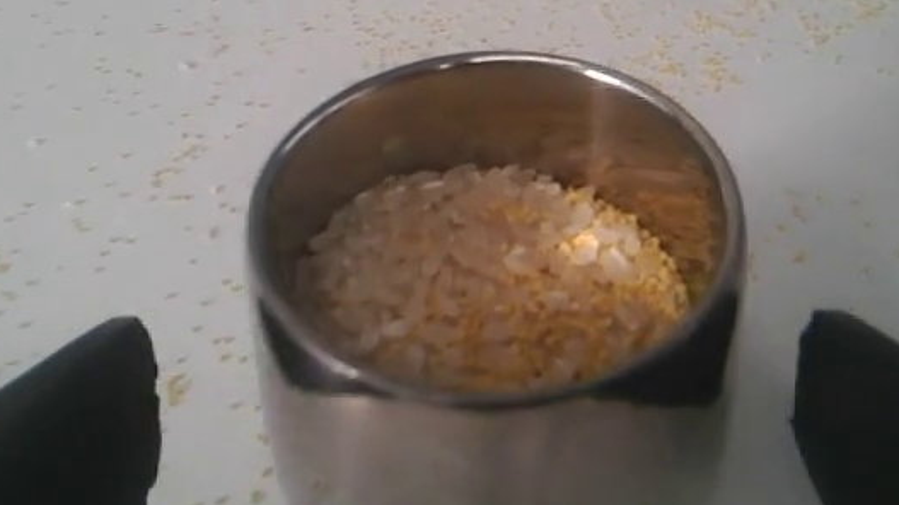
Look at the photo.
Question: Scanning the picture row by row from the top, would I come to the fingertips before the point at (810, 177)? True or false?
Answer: false

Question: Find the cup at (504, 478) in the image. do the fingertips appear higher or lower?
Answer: higher

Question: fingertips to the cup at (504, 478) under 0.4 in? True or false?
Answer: false

